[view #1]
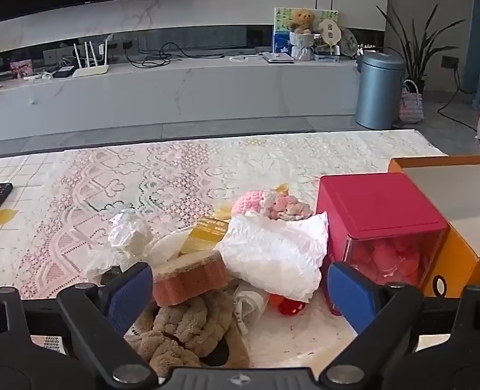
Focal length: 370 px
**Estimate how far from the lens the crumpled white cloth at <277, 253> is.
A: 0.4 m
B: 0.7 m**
A: 0.4 m

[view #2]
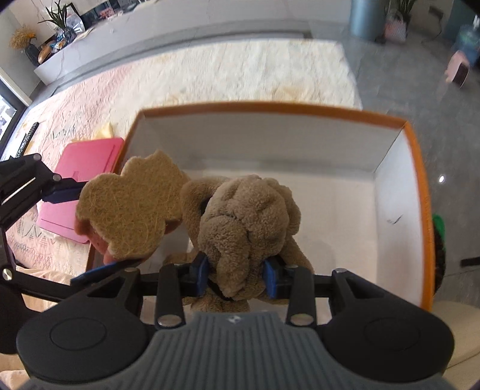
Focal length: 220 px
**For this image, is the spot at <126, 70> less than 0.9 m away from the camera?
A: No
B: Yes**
B: Yes

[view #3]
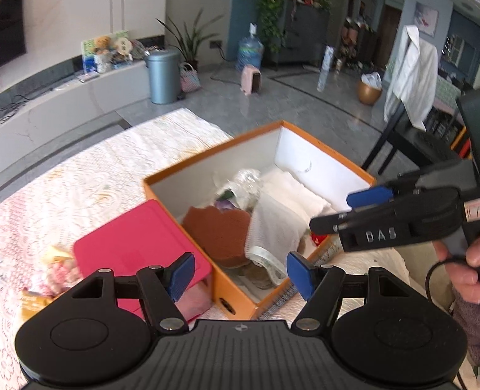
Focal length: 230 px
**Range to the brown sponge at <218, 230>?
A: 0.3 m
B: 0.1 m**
A: 0.3 m

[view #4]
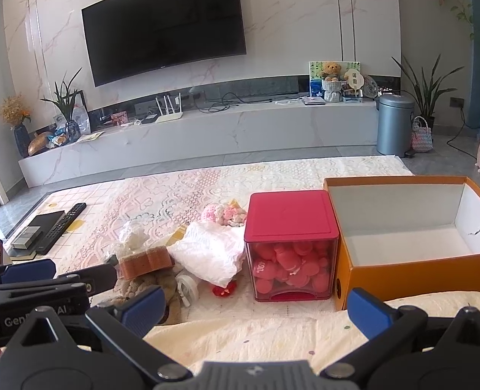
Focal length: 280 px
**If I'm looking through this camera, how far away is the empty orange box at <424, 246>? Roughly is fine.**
0.4 m.

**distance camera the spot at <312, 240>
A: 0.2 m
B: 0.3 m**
B: 0.3 m

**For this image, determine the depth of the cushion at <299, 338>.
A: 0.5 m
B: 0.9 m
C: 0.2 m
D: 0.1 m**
C: 0.2 m

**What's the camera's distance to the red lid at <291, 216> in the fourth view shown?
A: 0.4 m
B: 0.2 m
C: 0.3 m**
A: 0.4 m

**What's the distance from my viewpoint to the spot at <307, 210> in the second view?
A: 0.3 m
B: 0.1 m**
A: 0.3 m

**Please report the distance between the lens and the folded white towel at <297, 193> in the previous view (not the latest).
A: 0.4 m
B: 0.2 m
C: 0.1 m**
A: 0.4 m

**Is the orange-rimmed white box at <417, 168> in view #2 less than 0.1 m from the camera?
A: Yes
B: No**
B: No

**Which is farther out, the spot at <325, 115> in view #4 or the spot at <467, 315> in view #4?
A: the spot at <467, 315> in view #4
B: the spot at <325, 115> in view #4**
B: the spot at <325, 115> in view #4

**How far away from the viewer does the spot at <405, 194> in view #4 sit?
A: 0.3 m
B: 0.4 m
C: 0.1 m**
B: 0.4 m

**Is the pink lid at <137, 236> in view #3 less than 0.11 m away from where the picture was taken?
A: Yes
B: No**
B: No

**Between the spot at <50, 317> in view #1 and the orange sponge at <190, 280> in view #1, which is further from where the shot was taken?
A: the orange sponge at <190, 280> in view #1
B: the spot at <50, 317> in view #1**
A: the orange sponge at <190, 280> in view #1

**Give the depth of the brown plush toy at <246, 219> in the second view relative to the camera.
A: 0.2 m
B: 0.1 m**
B: 0.1 m

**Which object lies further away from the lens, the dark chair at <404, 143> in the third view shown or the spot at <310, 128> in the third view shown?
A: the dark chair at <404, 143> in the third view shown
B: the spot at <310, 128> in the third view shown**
B: the spot at <310, 128> in the third view shown

